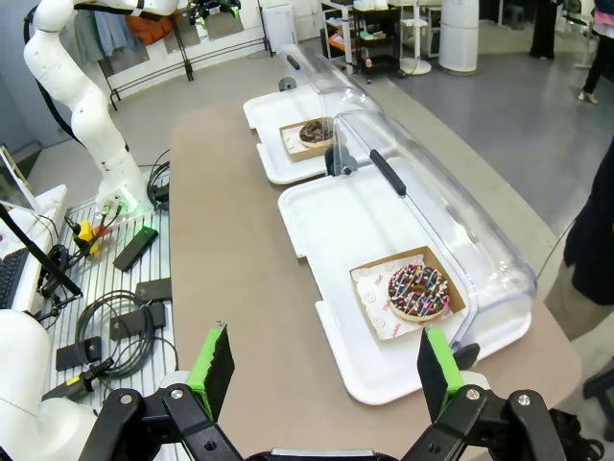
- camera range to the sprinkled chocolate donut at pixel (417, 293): 1.6 ft
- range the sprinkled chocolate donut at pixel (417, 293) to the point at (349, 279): 0.4 ft
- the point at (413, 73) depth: 9.8 ft
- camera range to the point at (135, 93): 12.3 ft
